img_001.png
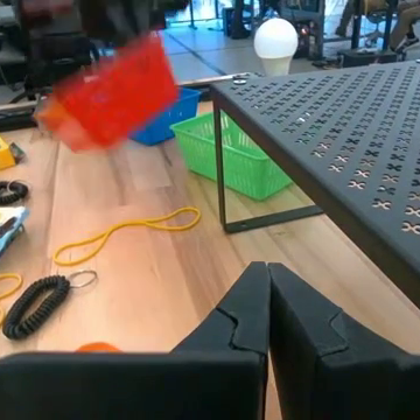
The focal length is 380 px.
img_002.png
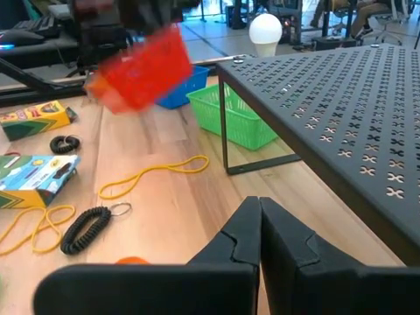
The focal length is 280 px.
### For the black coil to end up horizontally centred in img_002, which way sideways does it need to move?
Right.

